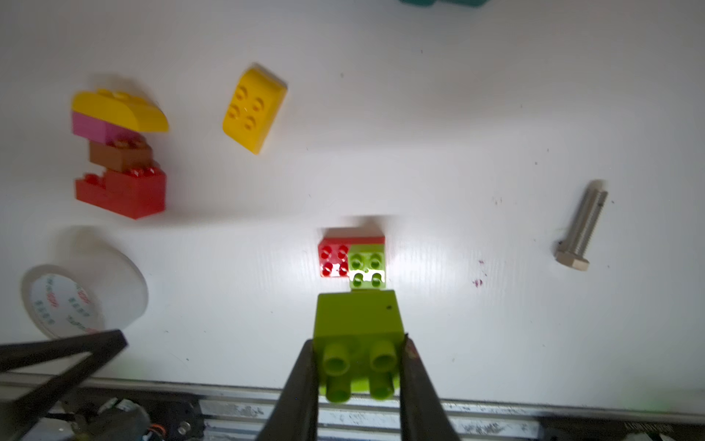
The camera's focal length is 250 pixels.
### quick check: the green square brick at (358, 317) or the table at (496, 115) closer to cam?
The green square brick

### What is the longest dimension of the loose yellow curved brick at (253, 108)?
6.6 centimetres

### How far is the loose yellow curved brick at (253, 108) from where the picture was taken?
21.0 centimetres

